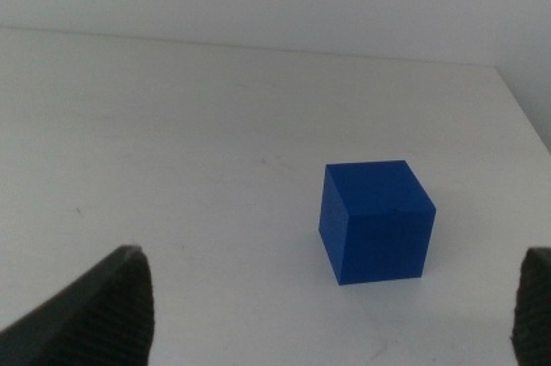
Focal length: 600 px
Robot, how far are your fingertips from the blue cube? I need it in centimeters.
21 centimeters.
